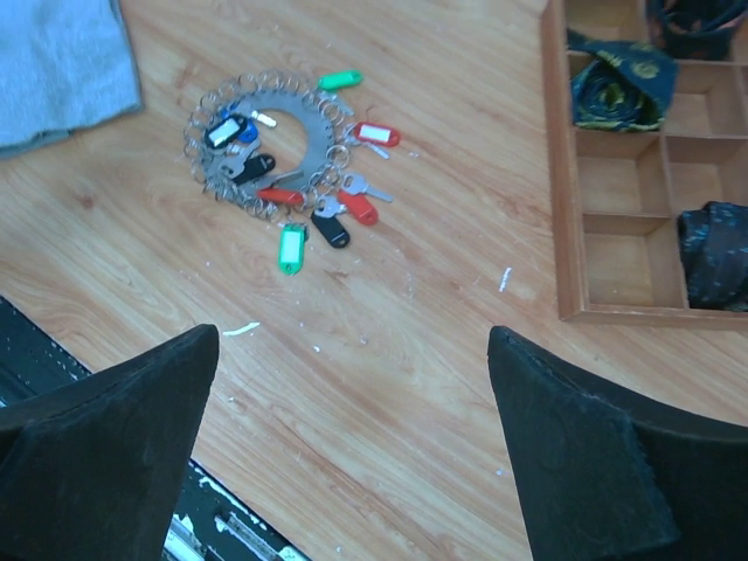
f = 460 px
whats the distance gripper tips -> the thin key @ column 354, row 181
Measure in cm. About 32.8 centimetres
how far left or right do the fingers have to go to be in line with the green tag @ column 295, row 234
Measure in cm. Left: 6.6 centimetres
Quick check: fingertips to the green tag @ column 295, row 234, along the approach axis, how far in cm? About 23.5 centimetres
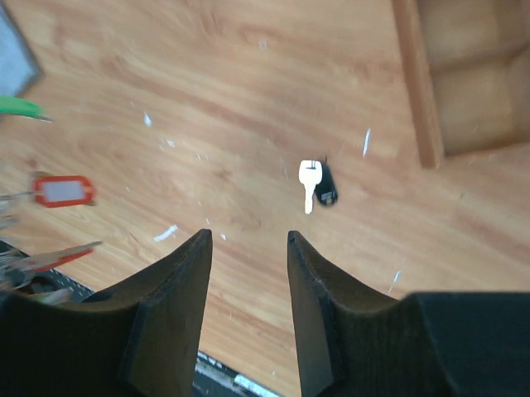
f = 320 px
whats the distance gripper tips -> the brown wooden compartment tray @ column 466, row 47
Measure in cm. About 30.8 centimetres
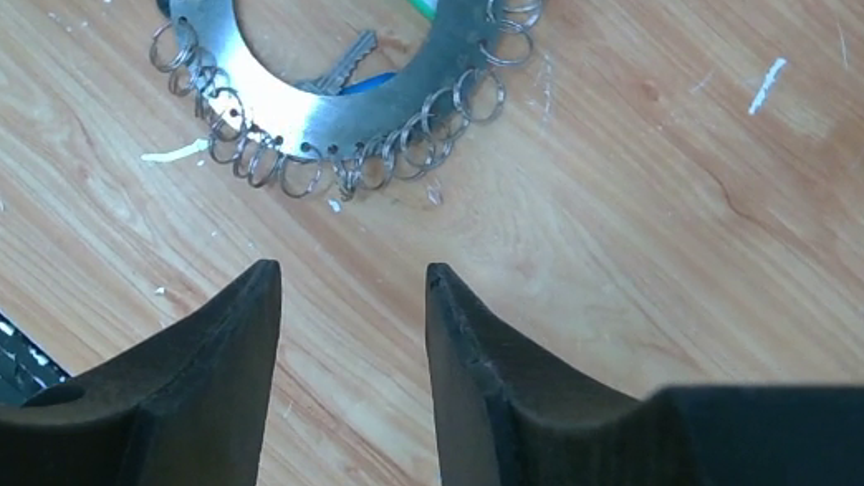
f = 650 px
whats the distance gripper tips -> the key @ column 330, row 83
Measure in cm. About 14.2 centimetres
